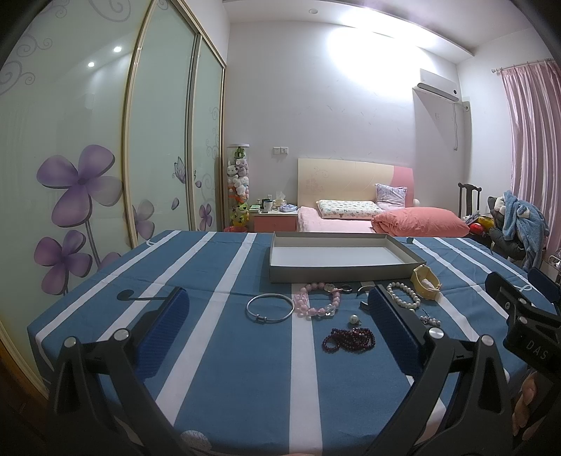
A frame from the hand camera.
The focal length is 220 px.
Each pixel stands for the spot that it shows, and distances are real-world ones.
The segment joining the point at 305,130 and the point at 317,224 has a length of 1.17 meters.
Judging by eye, the point at 184,299 is 0.10 meters from the camera.
From the lens, the point at 320,100 is about 2.17 meters away.
